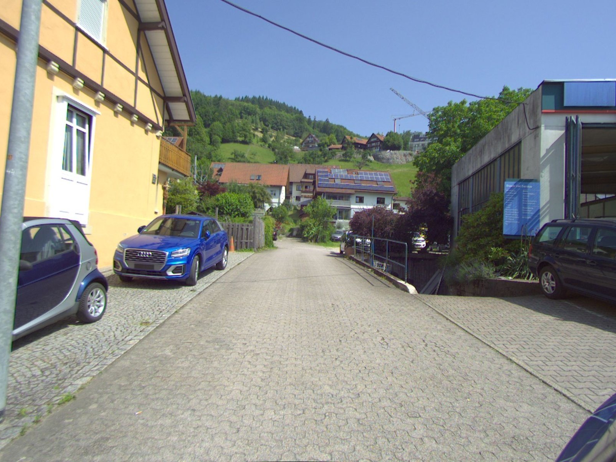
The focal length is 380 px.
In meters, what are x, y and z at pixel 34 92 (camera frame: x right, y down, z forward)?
(-2.20, -1.07, 2.99)

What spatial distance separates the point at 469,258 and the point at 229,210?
20725 millimetres

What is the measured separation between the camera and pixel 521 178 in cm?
1061

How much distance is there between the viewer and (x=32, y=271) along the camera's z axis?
4469 millimetres

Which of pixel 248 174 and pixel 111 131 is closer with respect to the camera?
pixel 111 131

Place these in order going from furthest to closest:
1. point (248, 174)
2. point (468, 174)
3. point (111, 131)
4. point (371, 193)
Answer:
1. point (248, 174)
2. point (371, 193)
3. point (468, 174)
4. point (111, 131)

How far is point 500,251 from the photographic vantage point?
10610 mm

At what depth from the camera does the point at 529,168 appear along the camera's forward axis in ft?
37.4

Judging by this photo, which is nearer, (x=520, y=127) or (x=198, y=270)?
(x=198, y=270)

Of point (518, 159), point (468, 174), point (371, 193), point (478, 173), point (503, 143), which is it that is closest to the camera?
point (518, 159)

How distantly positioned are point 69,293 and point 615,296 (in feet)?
26.7

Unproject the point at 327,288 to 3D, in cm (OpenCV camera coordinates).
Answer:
(43, 126, 863)

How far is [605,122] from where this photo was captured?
10.4m

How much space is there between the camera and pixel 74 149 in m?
8.98

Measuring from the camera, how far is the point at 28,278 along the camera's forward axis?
14.6ft

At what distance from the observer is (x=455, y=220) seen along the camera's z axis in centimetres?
1972

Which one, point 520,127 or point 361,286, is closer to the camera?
point 361,286

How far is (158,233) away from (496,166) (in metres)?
12.1

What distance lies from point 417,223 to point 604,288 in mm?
13086

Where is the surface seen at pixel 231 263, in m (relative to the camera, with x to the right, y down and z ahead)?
(-2.56, 1.05, 12.62)

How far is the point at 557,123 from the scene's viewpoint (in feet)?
34.8

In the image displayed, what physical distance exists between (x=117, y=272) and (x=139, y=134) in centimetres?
515

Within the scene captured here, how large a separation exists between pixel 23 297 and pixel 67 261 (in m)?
0.82
